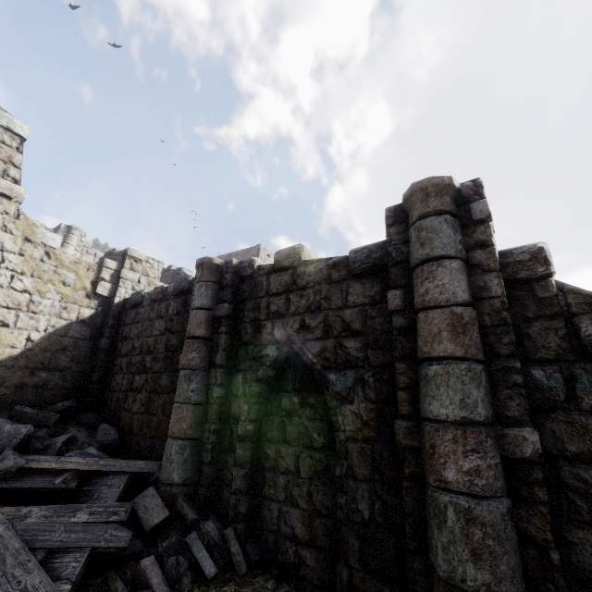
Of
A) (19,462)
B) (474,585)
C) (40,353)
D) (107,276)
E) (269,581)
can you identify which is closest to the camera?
(474,585)

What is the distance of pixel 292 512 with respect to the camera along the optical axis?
4523 mm

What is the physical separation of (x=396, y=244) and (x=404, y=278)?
1.83 feet

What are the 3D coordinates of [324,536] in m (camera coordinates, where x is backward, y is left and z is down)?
(-4.16, -0.40, 3.38)

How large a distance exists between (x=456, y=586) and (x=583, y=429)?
187 cm

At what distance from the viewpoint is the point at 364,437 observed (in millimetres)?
3977

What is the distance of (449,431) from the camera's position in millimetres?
2969

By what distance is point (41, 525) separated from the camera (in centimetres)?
404

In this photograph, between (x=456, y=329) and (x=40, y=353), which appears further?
(x=40, y=353)

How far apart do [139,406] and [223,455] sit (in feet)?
10.5

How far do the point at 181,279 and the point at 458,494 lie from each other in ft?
23.1

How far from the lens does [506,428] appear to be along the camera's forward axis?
2.94 metres

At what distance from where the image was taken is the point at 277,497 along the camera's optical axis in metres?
4.74

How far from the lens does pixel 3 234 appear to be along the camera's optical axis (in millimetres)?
7691

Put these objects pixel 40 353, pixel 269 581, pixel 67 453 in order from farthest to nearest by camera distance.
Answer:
pixel 40 353 > pixel 67 453 > pixel 269 581

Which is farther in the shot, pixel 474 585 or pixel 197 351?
pixel 197 351

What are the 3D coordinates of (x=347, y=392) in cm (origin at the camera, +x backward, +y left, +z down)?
(-430, -75, 140)

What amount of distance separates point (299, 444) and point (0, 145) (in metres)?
10.7

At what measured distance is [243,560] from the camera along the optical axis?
14.3ft

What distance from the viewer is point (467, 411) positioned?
116 inches

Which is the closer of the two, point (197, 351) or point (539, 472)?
point (539, 472)

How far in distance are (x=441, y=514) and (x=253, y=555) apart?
325 cm

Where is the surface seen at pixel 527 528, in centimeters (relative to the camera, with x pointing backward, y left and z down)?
(-269, -210, 211)
